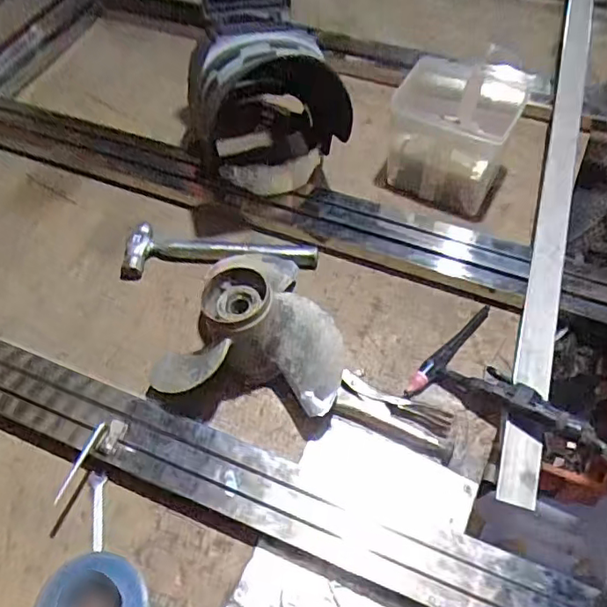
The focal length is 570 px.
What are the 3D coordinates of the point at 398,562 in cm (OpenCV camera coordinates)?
(9.4, 25.5, 56.0)

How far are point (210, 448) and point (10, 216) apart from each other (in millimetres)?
470

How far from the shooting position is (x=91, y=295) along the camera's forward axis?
757 millimetres

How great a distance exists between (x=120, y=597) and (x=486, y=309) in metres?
0.529

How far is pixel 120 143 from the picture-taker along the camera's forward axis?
31.97 inches

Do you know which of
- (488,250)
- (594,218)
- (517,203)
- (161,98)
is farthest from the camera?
(594,218)

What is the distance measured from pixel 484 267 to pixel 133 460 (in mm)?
486

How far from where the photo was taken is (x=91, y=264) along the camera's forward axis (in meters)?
0.779

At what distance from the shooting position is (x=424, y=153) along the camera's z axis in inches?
29.62

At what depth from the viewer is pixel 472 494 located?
624mm

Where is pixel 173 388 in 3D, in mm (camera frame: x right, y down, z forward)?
(-141, 92, 619)

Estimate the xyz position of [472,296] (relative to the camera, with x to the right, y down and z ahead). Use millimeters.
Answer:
(222, -10, 743)

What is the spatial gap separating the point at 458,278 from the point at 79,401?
1.601 feet

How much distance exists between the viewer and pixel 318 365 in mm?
636

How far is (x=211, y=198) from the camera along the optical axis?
2.636 ft

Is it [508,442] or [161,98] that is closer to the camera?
[508,442]

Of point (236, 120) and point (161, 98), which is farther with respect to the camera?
point (161, 98)

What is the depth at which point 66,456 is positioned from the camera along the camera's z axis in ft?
2.095

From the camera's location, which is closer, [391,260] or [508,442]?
[508,442]

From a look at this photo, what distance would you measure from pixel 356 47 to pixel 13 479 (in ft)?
2.448

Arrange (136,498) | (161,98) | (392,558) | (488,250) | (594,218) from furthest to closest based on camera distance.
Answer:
(594,218) > (161,98) > (488,250) > (136,498) > (392,558)

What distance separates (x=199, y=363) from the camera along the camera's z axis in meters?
0.619

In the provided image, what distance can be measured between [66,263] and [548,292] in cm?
64.6
